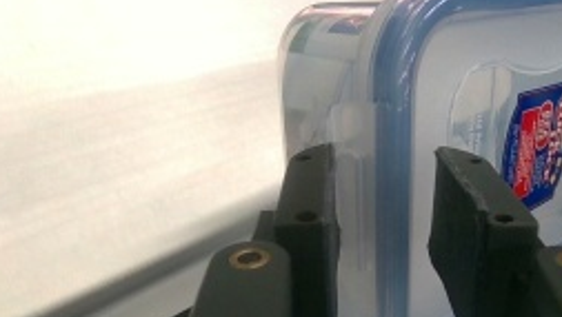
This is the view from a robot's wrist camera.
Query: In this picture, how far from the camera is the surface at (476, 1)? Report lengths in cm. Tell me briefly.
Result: In this image, the depth of the surface at (476, 1) is roughly 11.4 cm.
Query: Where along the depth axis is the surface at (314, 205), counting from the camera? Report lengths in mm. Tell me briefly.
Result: Relative to the camera, the surface at (314, 205) sits at a depth of 86 mm.
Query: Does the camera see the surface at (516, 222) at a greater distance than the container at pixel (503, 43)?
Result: No
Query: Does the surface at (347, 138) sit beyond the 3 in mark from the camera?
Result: Yes
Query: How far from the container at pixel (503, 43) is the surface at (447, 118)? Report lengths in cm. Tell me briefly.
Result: The distance from the surface at (447, 118) to the container at pixel (503, 43) is 2.8 cm.
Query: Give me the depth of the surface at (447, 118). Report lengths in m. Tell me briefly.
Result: From the lens, the surface at (447, 118) is about 0.121 m away.
